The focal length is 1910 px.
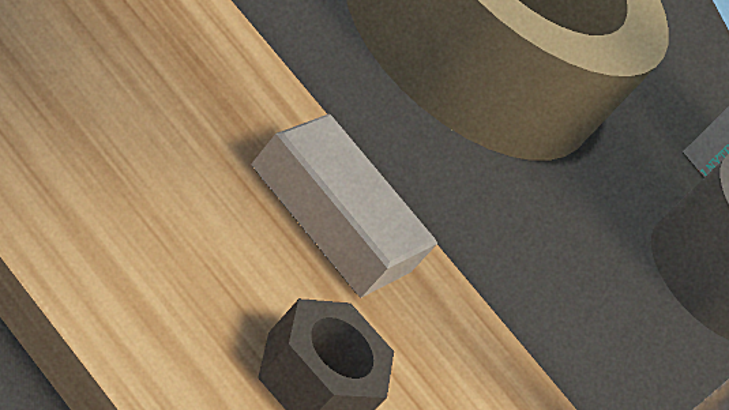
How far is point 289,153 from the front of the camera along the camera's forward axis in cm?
57.7

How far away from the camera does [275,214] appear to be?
58.0 cm

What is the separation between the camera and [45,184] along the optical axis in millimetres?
532

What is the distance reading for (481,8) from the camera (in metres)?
0.660

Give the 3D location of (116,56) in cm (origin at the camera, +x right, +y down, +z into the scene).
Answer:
(-7.6, -4.6, 58.6)

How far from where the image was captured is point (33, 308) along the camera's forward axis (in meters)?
0.503

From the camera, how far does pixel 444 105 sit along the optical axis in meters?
0.683

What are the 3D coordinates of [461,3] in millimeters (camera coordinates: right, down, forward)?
(34, -70, 663)

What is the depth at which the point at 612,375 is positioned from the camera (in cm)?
64.8

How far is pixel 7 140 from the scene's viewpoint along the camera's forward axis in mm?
535

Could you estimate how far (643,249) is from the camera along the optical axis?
2.324 ft

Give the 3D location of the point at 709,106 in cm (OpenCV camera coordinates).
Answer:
(14.5, -4.1, 80.6)
